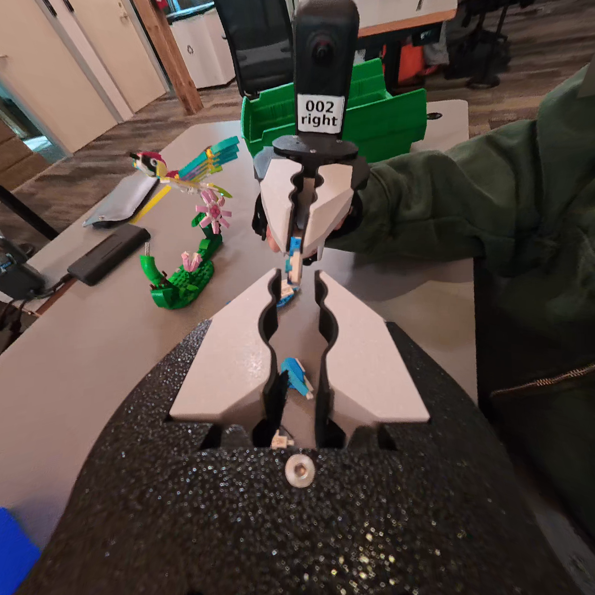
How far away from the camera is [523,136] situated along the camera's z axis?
275mm

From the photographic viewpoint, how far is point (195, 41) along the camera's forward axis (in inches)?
131.63

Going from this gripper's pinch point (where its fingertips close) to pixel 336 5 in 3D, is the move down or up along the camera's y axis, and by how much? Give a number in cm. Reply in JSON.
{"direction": "up", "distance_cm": 17.4}

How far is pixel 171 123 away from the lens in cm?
313.4

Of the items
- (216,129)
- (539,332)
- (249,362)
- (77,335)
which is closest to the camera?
(249,362)

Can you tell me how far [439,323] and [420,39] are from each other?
188.9 cm

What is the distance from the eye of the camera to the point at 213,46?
129.80 inches

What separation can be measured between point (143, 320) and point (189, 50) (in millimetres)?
4822

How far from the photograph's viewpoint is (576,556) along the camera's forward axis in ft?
0.65

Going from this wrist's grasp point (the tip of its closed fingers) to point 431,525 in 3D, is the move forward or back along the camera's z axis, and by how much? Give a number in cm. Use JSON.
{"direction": "back", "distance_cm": 10.9}

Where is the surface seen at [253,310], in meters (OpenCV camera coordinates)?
(-0.018, 0.005, 0.100)

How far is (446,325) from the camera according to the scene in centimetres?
25.7

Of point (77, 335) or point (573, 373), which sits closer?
point (573, 373)

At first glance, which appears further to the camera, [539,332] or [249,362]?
[539,332]

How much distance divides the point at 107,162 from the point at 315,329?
3552 millimetres

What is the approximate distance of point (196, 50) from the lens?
341.6 centimetres

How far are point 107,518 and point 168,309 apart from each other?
0.33 meters

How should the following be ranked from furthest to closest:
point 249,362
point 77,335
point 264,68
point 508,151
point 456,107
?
point 264,68, point 456,107, point 77,335, point 508,151, point 249,362

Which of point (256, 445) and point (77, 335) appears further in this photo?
point (77, 335)

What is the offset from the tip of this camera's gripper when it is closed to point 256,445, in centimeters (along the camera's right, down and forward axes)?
(-3.5, 14.3, 6.3)

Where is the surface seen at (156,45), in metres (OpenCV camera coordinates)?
(-1.511, -2.711, 2.685)

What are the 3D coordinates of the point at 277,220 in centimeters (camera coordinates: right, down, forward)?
(-1.1, -4.4, 14.3)

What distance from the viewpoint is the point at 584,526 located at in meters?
0.21

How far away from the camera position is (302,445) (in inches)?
8.57

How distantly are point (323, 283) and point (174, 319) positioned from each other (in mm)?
279

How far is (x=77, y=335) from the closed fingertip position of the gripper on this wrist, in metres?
0.37

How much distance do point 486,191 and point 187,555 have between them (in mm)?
364
